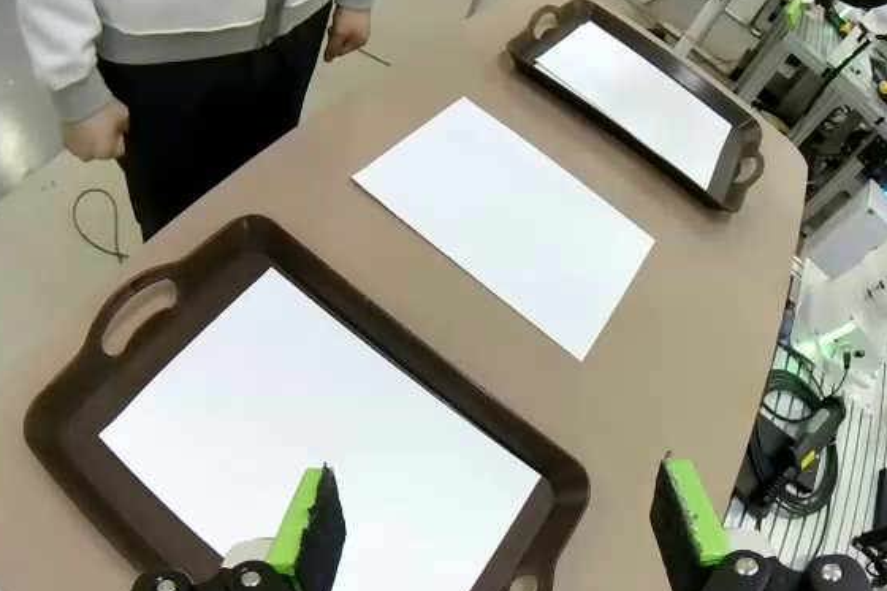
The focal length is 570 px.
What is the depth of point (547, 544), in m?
0.436
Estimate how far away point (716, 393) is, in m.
0.589
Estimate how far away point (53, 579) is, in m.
0.306
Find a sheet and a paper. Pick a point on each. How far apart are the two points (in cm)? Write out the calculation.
Sheet: at (640, 97), depth ≈ 80.9 cm
Paper: at (464, 183), depth ≈ 61.3 cm
Gap in the image plane ≈ 31.5 cm
Depth gap = 80.9 - 61.3 = 19.6 cm
Straight-line distance = √(gap in the image plane² + depth gap²) = √(31.5² + 19.6²) = 37.1 cm
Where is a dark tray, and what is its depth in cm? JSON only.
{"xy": [740, 167], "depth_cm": 80.7}
